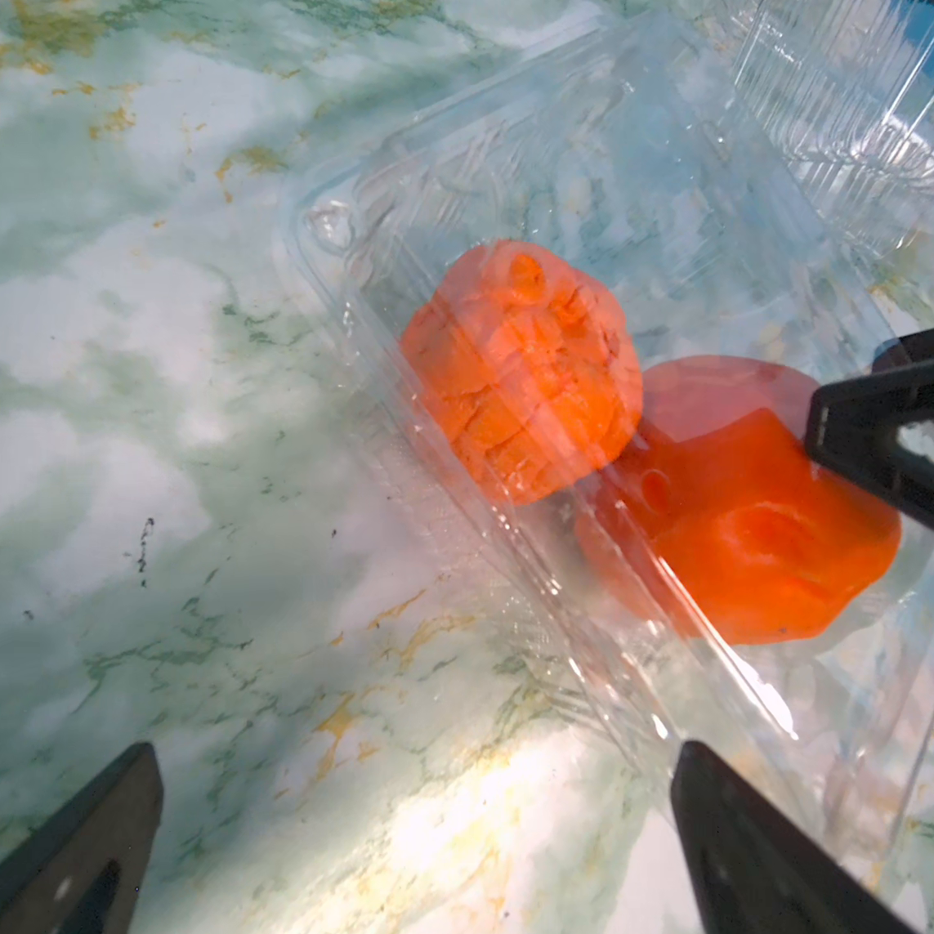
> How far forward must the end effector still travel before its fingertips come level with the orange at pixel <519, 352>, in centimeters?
6.2 cm from the fingertips.
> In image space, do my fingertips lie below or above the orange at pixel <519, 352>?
In the camera image, the fingertips are below the orange at pixel <519, 352>.
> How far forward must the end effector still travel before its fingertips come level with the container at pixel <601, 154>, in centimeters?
19.8 cm from the fingertips.
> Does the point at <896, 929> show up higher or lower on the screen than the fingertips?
The point at <896, 929> is lower in the frame.
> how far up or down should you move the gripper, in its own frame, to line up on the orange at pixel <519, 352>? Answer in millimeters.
The up/down move of the end effector in its own frame that lines it up with the orange at pixel <519, 352> is 51 mm up.
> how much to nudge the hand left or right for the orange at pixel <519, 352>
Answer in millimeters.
Around 26 mm right.
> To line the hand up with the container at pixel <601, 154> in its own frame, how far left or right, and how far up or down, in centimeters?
Move the gripper 8.1 cm right and 9.1 cm up.
